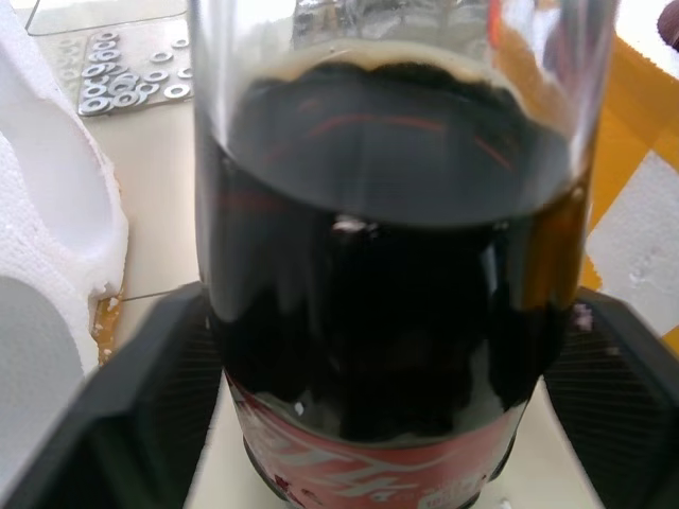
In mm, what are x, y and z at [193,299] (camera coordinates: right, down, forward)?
(-26, 8, 75)

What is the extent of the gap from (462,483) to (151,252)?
161 millimetres

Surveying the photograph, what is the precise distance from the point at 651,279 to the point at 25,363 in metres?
0.16

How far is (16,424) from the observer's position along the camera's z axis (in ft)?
0.34

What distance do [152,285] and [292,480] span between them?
0.13 metres

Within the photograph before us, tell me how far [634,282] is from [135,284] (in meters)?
0.18

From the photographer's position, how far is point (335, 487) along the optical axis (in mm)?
67

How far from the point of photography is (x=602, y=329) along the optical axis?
0.229 feet

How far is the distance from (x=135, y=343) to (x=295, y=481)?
35mm

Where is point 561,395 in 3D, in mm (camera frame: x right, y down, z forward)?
(42, 27, 79)

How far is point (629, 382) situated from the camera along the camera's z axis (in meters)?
0.06

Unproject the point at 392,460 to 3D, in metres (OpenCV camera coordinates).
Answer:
(0.008, 0.030, 0.061)

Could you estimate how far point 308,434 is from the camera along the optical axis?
61mm

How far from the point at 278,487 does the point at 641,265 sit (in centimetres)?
10.4

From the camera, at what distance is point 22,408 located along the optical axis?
103mm

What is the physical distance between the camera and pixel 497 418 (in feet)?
0.22

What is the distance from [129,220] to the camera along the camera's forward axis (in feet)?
0.65

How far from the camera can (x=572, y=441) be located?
7.6cm
